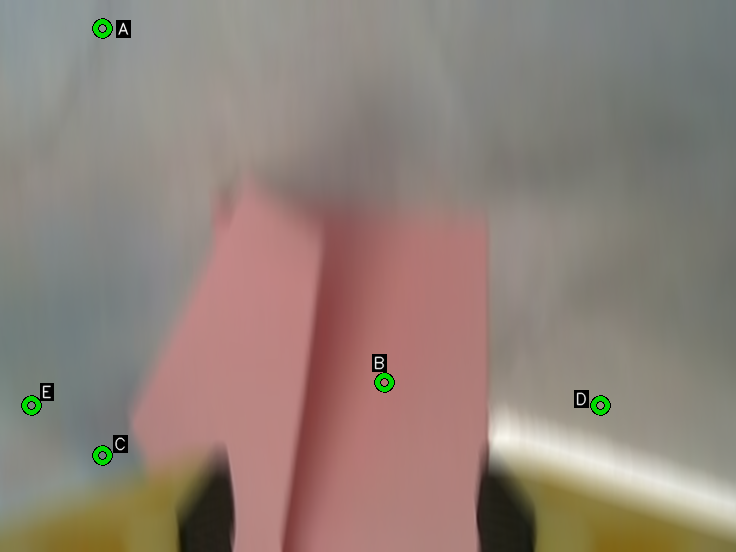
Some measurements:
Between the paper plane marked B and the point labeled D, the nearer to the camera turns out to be the point labeled D.
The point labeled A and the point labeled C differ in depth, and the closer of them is the point labeled A.
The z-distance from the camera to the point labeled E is 14 inches.
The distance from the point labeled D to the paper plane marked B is 2 inches.
